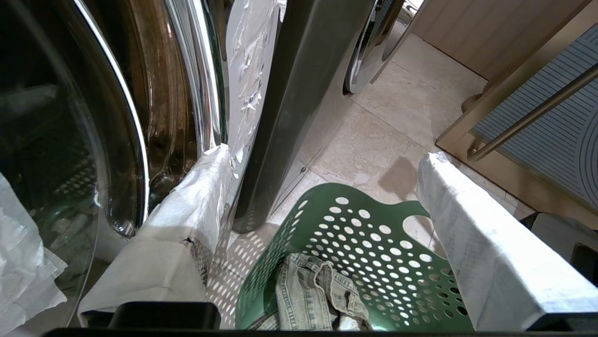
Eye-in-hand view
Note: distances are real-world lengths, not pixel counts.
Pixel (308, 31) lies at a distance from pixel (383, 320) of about 61.3 centimetres.
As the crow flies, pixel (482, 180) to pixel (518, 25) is 65.4 centimetres.
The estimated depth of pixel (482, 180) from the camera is 105.1 centimetres.
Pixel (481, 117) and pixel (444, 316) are 63.9 centimetres apart.
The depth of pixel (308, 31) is 28.9 centimetres.
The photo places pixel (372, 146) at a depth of 103.0 centimetres.
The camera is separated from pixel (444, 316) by 54.1 centimetres.
